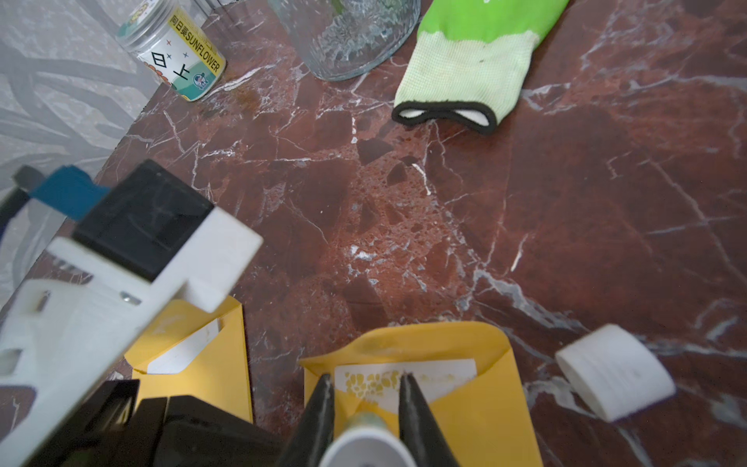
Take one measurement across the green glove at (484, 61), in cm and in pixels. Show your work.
Real size ≈ 7.8 cm
Opposite edges: (417, 38), (525, 76)
Size in the image = sqrt((525 - 417)^2 + (76 - 38)^2) = 114 px
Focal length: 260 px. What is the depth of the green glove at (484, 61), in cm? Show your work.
Depth = focal length * real size / size in the image = 260 * 7.8 / 114 = 17.8 cm
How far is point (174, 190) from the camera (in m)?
0.087
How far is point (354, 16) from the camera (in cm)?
21.7
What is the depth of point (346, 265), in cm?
17.1
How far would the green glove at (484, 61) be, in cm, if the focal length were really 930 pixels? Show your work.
Depth = focal length * real size / size in the image = 930 * 7.8 / 114 = 63.6 cm
